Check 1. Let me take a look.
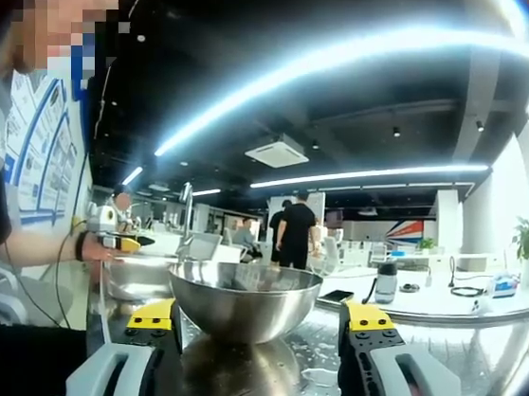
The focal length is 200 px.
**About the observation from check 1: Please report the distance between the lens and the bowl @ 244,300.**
Relative to the camera, the bowl @ 244,300 sits at a depth of 0.16 metres.

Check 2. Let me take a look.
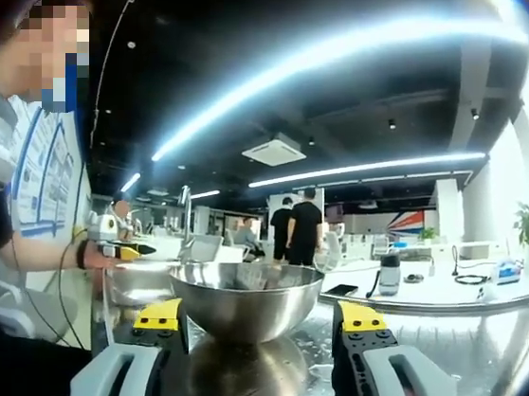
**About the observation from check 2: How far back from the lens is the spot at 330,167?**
The spot at 330,167 lies at roughly 4.21 metres from the camera.

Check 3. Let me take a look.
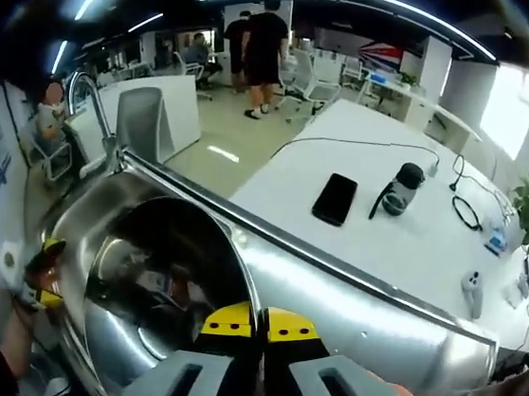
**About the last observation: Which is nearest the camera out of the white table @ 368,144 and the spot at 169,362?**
Of the white table @ 368,144 and the spot at 169,362, the shallower in depth is the spot at 169,362.

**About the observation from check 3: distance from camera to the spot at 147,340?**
The photo places the spot at 147,340 at a depth of 0.13 metres.

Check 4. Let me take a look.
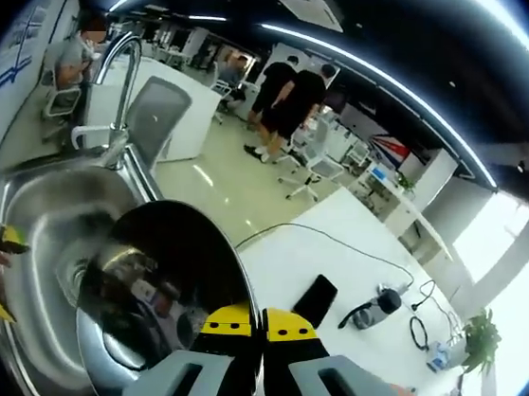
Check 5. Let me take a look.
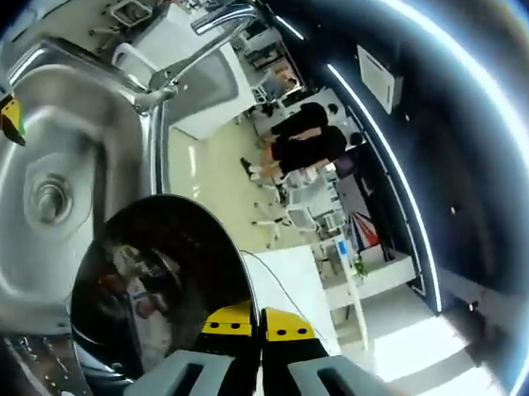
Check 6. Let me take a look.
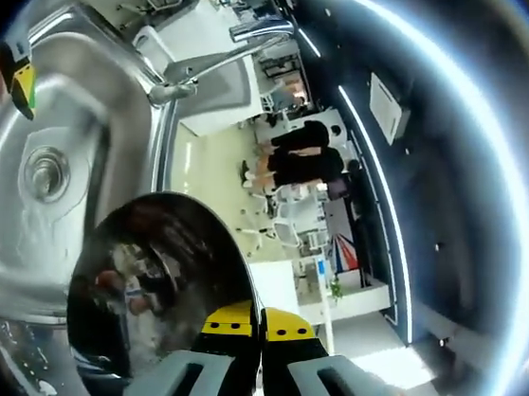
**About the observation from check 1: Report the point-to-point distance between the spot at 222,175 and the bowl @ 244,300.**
The distance from the spot at 222,175 to the bowl @ 244,300 is 4.97 metres.

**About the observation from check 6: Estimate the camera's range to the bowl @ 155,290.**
The bowl @ 155,290 appears at a camera distance of 0.15 metres.

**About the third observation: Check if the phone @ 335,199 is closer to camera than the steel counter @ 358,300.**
no

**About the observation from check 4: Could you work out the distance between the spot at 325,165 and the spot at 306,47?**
As the crow flies, the spot at 325,165 to the spot at 306,47 is 3.36 metres.

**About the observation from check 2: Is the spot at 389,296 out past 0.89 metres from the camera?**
no

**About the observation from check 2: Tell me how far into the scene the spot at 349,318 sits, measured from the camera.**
The spot at 349,318 lies at roughly 0.08 metres from the camera.

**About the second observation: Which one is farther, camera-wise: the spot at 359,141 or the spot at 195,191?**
Of the spot at 359,141 and the spot at 195,191, the more distant from the viewpoint is the spot at 195,191.

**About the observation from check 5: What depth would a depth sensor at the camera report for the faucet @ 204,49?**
The photo places the faucet @ 204,49 at a depth of 0.29 metres.

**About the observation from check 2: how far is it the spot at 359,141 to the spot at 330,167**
Straight-line distance, the spot at 359,141 to the spot at 330,167: 1.14 metres.

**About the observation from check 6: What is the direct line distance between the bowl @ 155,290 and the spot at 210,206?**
As the crow flies, the bowl @ 155,290 to the spot at 210,206 is 1.86 metres.

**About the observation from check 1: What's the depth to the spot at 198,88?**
The distance from the camera to the spot at 198,88 is 2.25 metres.

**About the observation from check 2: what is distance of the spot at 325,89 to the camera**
Measured from the camera, the spot at 325,89 is 2.15 metres away.

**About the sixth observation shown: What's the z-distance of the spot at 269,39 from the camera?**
The photo places the spot at 269,39 at a depth of 0.27 metres.

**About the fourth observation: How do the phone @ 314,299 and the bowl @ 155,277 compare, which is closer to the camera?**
Between the phone @ 314,299 and the bowl @ 155,277, the one closer to the camera is the bowl.

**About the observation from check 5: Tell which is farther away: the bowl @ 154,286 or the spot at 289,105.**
Measured from the camera, the farther of the bowl @ 154,286 and the spot at 289,105 is the spot at 289,105.

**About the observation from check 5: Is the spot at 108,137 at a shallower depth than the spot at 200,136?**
yes

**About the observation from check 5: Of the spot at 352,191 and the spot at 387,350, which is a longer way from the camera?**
Measured from the camera, the farther of the spot at 352,191 and the spot at 387,350 is the spot at 352,191.

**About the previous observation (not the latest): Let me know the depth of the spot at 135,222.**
The spot at 135,222 is at a depth of 0.16 metres.

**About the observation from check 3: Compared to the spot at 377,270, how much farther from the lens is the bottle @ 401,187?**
Measured from the camera, the bottle @ 401,187 sits behind the spot at 377,270 by 0.06 metres.

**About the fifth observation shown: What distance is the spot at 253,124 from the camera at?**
The camera is separated from the spot at 253,124 by 4.22 metres.

